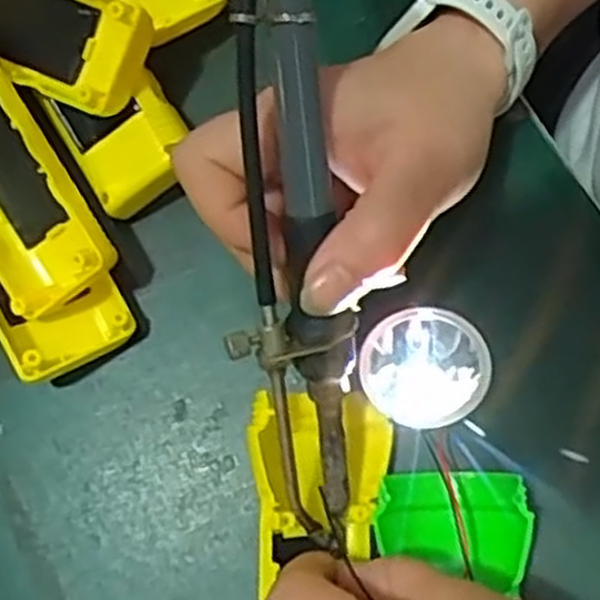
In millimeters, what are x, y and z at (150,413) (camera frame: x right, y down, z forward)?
(-54, 41, 330)

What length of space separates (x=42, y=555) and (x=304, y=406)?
0.10 meters

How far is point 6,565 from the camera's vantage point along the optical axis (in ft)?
1.07

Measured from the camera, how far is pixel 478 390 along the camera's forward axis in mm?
290

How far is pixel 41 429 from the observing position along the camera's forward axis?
0.33 m

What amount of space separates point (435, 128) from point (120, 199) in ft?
0.41

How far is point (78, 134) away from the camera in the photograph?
329mm

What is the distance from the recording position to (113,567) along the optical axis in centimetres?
32.2

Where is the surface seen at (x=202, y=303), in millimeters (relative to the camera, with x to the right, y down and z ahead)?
(-36, 1, 336)

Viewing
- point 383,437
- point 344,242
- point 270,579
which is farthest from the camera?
point 383,437

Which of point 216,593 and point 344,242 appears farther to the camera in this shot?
point 216,593

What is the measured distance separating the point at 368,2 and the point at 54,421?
206 millimetres

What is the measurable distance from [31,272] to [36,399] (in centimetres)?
4.7

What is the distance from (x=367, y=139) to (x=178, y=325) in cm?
11.5

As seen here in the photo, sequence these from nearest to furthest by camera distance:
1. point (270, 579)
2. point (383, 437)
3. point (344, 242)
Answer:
1. point (344, 242)
2. point (270, 579)
3. point (383, 437)

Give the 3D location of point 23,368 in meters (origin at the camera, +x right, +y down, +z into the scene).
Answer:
(-0.093, 0.022, 0.310)

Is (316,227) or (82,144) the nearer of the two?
(316,227)

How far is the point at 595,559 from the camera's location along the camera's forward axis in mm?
307

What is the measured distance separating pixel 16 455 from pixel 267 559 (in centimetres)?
10.6

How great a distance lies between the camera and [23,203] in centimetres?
33.4

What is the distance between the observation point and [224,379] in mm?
330

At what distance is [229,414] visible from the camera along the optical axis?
327mm

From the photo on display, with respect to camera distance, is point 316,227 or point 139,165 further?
point 139,165
